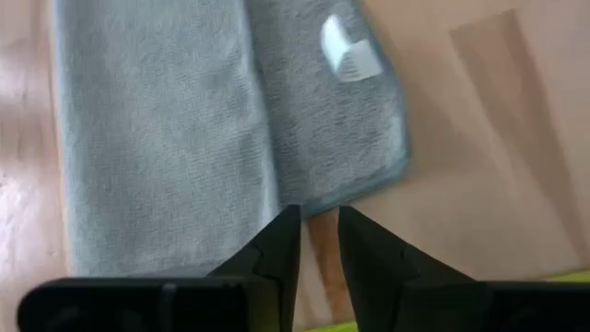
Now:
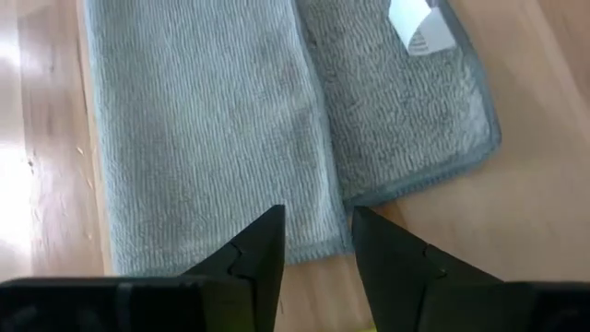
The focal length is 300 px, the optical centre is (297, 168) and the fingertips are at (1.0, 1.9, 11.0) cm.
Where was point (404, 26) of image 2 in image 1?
[338, 56]
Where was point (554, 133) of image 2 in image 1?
[462, 149]
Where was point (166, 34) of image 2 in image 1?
[130, 65]
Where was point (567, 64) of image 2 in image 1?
[473, 88]
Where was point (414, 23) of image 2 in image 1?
[347, 54]
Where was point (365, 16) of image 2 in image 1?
[305, 48]
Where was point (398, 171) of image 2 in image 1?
[333, 185]
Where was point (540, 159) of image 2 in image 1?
[451, 172]
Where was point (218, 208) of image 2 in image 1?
[173, 223]
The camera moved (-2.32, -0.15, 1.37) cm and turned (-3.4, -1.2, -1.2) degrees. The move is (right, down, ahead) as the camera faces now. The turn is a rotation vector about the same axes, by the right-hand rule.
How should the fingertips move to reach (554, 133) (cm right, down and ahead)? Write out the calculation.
Same point in image 1: (462, 149)
Lens distortion: small
Without the rotation = (462, 149) rotated by (3.4, 1.2, 1.2) degrees = (472, 134)
Parallax in x = 472 - 554 = -82 px
Pixels from centre = 472 - 297 = 175 px
Depth = (focal length · move right - pixels from centre · move ahead) / parallax = (300 · (-2.32) - 175 · 1.37) / (-82) = (-696 - 239.75) / (-82) = -935.75 / (-82) = 11.4 cm
Right of the camera ≈ 9.9 cm
Down from the camera ≈ -1.4 cm
Offset = (right, down, depth) - fingertips = (9.9, -1.4, 11.4) - (1.0, 1.9, 11.0) = (8.9, -3.3, 0.4) cm
Between the fingers? no
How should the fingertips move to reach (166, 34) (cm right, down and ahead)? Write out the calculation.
Same point in image 1: (130, 65)
Lens distortion: small
Without the rotation = (130, 65) rotated by (3.4, 1.2, 1.2) degrees = (137, 42)
Parallax in x = 137 - 166 = -29 px
Pixels from centre = 137 - 297 = -160 px
Depth = (focal length · move right - pixels from centre · move ahead) / parallax = (300 · (-2.32) - (-160) · 1.37) / (-29) = (-696 - (-219.2)) / (-29) = -476.8 / (-29) = 16.4 cm
Right of the camera = (x - centre x) · depth / focal length = (166 - 297) · 16.4 / 300 = -7.2 cm
Down from the camera = (y - centre y) · depth / focal length = (34 - 168) · 16.4 / 300 = -7.3 cm
Offset = (right, down, depth) - fingertips = (-7.2, -7.3, 16.4) - (1.0, 1.9, 11.0) = (-8.2, -9.2, 5.4) cm
Between the fingers? no
